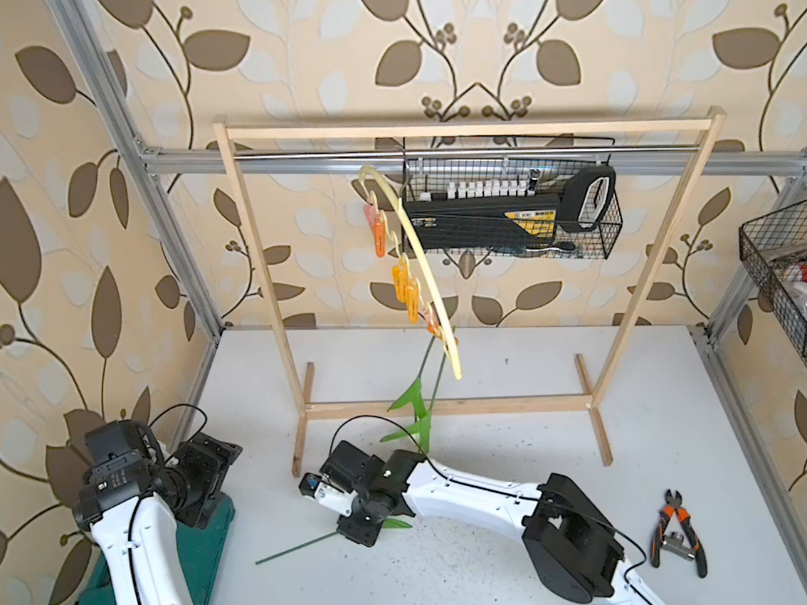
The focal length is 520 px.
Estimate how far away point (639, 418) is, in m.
1.076
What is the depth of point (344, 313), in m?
1.237
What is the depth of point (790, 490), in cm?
101.6
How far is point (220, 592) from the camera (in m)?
0.863
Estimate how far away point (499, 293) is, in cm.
118.7
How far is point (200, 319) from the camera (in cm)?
121.4
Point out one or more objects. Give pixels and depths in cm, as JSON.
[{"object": "back black wire basket", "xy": [507, 197], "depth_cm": 85.1}]
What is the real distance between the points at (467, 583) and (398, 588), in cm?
11.4
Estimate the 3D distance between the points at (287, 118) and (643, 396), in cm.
86.3
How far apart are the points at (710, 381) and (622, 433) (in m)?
0.263
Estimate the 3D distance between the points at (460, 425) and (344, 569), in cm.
35.3
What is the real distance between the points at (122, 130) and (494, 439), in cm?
85.1
